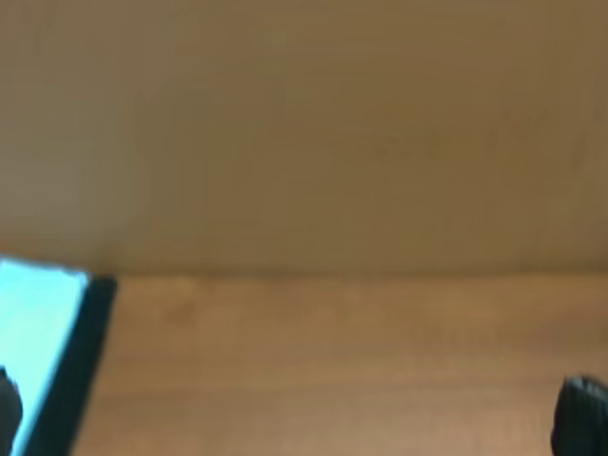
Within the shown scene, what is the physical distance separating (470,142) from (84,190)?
396 mm

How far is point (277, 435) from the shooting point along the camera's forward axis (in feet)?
1.68

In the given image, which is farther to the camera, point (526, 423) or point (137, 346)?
point (137, 346)

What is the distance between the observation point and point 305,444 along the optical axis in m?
0.51

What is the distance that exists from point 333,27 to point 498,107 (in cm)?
18.6

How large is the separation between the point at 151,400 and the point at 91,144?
0.817 ft

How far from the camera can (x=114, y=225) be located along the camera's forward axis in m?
0.61

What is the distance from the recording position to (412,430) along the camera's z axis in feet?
1.72

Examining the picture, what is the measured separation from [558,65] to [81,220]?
0.50 m

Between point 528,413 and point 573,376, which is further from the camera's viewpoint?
point 573,376

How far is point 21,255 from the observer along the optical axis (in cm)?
63.0

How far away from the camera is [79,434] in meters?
0.50

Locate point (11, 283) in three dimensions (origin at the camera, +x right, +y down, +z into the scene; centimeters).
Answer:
(-30.5, 5.7, 58.5)

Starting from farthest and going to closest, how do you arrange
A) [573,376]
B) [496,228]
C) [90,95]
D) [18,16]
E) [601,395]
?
[496,228] → [573,376] → [90,95] → [18,16] → [601,395]

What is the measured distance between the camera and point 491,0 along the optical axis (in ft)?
1.57

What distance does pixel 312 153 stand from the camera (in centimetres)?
56.9

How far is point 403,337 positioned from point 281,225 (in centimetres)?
17.8

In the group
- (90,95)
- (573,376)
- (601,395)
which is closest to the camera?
(601,395)

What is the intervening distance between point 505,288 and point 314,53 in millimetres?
374

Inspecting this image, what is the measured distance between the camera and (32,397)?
1.660ft

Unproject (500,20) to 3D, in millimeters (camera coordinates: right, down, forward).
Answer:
(170, -181, 490)

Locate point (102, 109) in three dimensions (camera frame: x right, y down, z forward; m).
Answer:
(-0.188, -0.110, 0.518)
